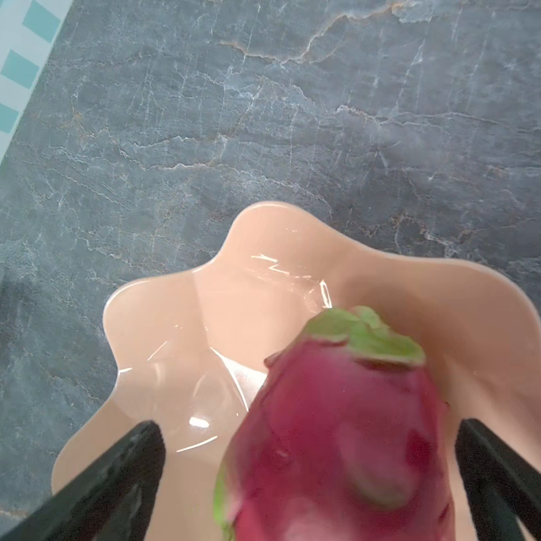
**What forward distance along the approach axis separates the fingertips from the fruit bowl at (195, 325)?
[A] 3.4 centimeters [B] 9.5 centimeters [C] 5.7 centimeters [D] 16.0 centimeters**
[B]

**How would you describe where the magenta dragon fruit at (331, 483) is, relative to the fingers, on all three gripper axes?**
right 0.7 centimeters, down 0.6 centimeters, back 0.8 centimeters

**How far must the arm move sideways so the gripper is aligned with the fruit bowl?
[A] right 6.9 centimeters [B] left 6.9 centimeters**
[B]

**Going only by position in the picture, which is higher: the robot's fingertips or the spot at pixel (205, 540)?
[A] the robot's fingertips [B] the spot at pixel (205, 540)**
[A]

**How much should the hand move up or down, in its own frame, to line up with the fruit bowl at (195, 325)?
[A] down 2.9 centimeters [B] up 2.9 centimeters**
[A]

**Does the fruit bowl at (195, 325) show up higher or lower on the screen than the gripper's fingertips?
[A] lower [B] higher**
[B]

